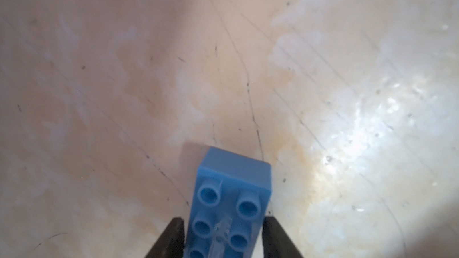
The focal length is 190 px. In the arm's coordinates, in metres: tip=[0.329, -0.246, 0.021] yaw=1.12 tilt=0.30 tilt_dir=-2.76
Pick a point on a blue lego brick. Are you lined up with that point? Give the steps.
Blue lego brick: pixel (234, 181)
Going straight down, the gripper lands at: (222, 227)
Gap right in the picture ≈ 0.007 m
Gap up in the picture ≈ 0.031 m
Picture right, in the arm's axes = (cos(yaw), sin(yaw)) = (cos(1.12), sin(1.12)) = (0.436, 0.900)
Picture up, in the arm's axes = (-sin(yaw), cos(yaw)) = (-0.900, 0.436)
Move = gap right × picture right + gap up × picture up = 0.007 × (0.436, 0.900) + 0.031 × (-0.900, 0.436) = (-0.025, 0.020) m
Target = tip + move = (0.329, -0.246) + (-0.025, 0.020) = (0.304, -0.226) m
Length of the move = √((-0.025)² + 0.020²) = 0.032 m
Lined up (within 0.02 m)? 0.032 ≥ 0.02, so no
